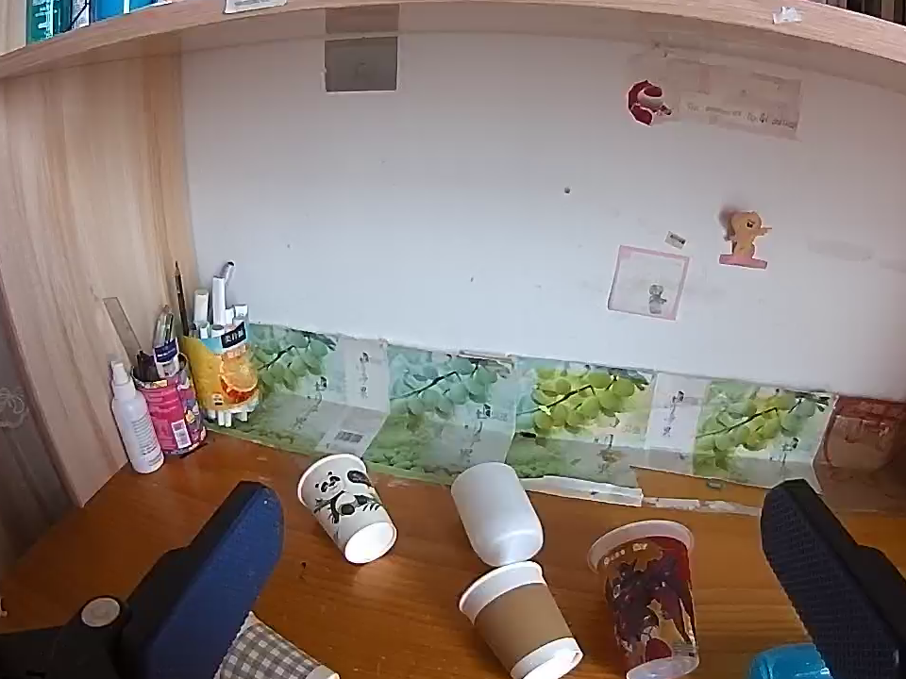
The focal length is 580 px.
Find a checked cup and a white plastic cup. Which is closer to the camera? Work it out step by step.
Checked cup: at (276, 676), depth ≈ 31.3 cm
White plastic cup: at (494, 513), depth ≈ 49.0 cm
Depths: 31.3 < 49.0
Answer: checked cup
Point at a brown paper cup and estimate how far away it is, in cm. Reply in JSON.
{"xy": [521, 626], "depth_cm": 37.5}
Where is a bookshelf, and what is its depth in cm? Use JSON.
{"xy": [611, 2], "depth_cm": 22.1}
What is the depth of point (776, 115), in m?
0.491
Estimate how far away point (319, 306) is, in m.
0.664
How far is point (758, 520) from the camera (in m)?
0.555
